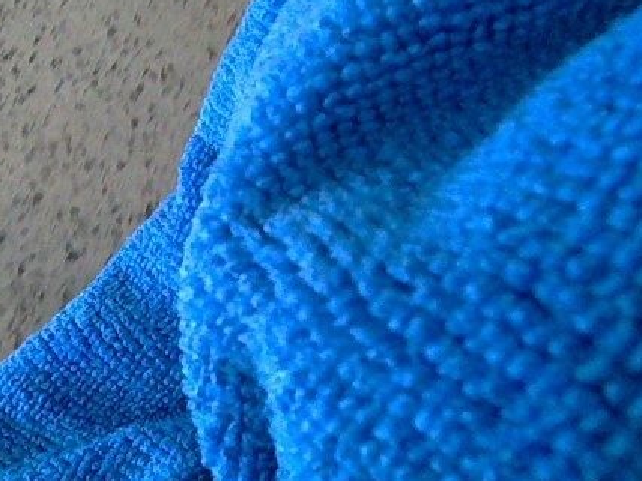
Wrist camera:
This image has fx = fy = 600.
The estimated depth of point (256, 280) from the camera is 0.062 m.
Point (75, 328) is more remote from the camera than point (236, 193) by 0.036 m.
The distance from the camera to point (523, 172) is 0.061 m.
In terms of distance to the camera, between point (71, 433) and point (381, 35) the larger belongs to point (71, 433).
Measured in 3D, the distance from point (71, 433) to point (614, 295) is 0.081 m.
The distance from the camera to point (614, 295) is 0.055 m.
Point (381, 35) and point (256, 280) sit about 0.029 m from each other.
